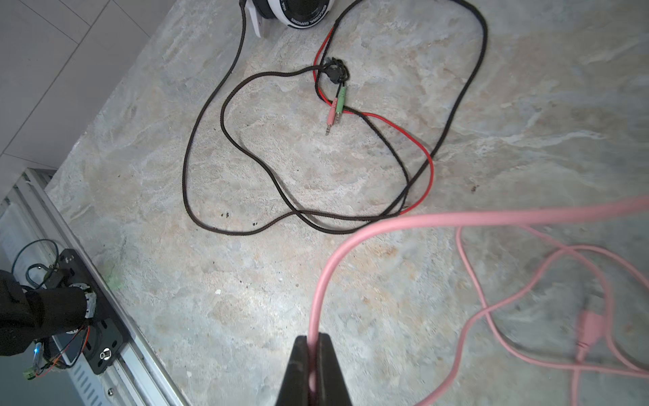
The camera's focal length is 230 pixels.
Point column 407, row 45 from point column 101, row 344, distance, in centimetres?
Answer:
59.8 cm.
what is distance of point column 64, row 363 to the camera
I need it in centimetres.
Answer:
33.1 cm.
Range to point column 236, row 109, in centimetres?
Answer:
36.0 cm.
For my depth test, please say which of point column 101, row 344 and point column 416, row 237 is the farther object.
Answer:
Point column 101, row 344.
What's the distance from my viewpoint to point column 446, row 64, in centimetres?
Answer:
29.0 cm.
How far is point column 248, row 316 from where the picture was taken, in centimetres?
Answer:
30.7 cm.
